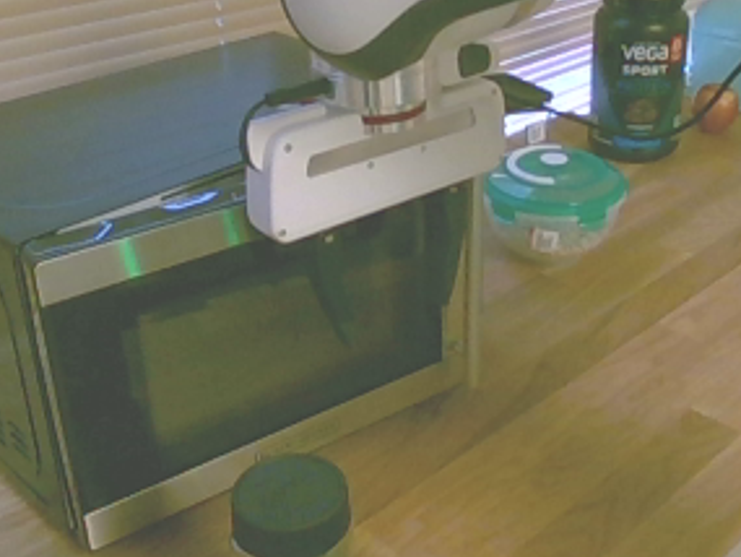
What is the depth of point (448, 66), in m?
0.680
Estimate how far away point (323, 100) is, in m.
0.669
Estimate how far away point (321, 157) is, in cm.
66.6
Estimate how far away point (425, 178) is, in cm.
72.2
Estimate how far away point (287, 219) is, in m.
0.660
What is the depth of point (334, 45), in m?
0.527
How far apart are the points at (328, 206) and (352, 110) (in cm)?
6.4
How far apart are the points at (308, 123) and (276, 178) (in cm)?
3.9
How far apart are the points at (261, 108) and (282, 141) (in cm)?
2.5
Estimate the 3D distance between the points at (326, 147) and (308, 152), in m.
0.014
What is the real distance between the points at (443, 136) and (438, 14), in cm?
23.3
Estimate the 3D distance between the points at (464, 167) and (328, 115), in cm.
12.4
